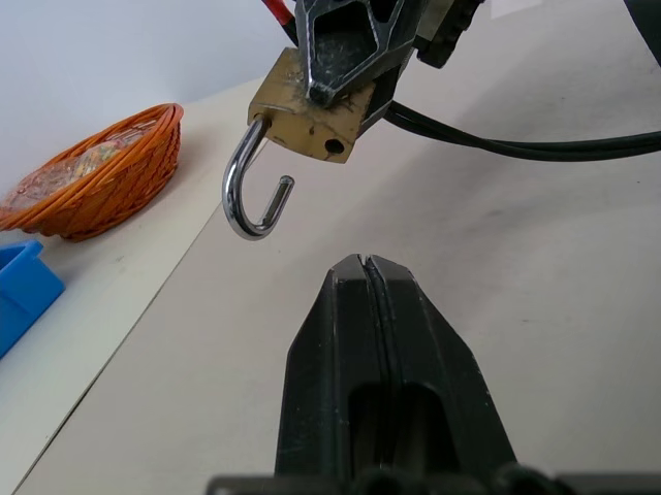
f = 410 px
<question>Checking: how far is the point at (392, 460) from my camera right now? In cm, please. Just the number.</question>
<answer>6.7</answer>
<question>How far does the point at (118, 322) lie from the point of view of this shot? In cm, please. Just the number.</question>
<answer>34.0</answer>
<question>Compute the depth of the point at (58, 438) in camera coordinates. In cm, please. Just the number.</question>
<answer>26.6</answer>
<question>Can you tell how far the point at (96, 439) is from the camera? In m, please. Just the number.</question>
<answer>0.250</answer>
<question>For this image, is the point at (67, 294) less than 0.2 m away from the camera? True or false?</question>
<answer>False.</answer>
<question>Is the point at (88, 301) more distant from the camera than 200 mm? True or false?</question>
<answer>True.</answer>
